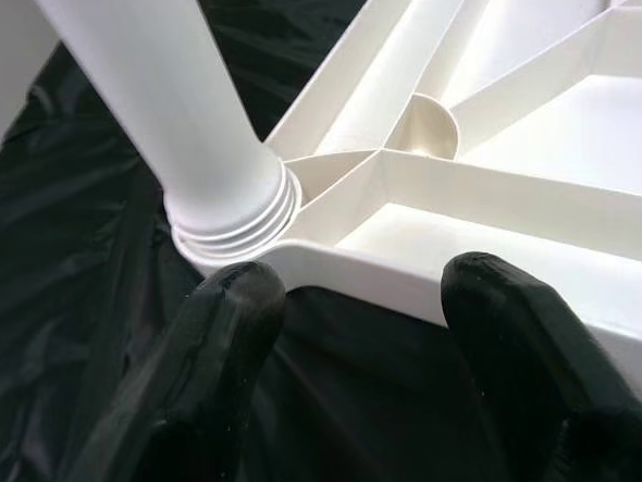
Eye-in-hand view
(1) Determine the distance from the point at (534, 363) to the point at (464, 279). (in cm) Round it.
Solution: About 3 centimetres.
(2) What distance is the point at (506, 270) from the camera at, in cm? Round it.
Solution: About 8 centimetres.
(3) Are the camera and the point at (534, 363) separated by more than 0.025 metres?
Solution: Yep.
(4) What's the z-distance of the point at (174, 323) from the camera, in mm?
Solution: About 72 millimetres.
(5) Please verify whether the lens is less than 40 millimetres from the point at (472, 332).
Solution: Nope.
